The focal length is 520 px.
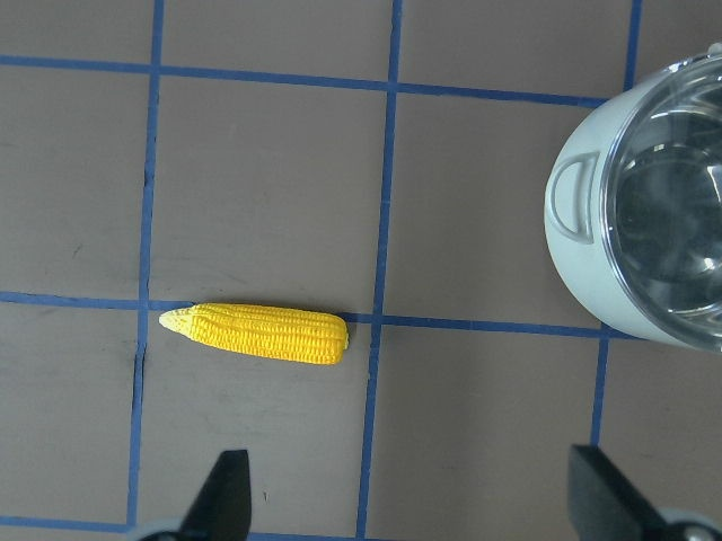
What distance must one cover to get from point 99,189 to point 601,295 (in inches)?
19.37

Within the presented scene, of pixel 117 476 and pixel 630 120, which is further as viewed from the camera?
pixel 117 476

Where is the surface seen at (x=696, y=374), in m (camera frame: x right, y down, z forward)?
(0.350, 0.112, 0.551)

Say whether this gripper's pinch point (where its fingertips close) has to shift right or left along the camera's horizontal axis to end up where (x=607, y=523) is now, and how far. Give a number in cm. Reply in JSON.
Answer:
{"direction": "right", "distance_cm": 4.5}

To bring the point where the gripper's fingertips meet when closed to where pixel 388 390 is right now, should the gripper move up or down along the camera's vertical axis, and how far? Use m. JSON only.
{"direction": "down", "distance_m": 0.068}

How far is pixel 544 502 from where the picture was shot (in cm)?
55.2

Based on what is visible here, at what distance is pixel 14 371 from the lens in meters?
0.53

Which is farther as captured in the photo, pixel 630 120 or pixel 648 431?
pixel 648 431

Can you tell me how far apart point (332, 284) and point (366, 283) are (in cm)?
3.5

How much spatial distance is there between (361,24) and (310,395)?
0.38 metres

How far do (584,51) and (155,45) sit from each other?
1.431 ft

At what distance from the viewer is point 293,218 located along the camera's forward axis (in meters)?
0.53

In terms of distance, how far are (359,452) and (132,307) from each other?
278 millimetres

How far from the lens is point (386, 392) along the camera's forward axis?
544mm

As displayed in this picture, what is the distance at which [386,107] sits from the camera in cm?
53.2

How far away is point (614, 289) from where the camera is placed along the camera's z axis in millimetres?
425

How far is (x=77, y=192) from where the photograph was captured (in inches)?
20.74

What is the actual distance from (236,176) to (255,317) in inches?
5.77

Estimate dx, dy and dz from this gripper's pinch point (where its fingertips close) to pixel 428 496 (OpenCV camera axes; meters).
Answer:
(0.053, 0.180, 0.388)

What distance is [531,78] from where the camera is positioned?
0.53 m

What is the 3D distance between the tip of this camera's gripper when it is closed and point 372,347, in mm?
382

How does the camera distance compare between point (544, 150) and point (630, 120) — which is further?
point (544, 150)

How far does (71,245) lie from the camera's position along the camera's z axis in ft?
1.74

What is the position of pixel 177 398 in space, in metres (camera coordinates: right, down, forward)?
(-0.194, 0.133, 0.539)

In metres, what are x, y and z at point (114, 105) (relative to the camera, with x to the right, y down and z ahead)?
(-0.253, -0.165, 0.524)
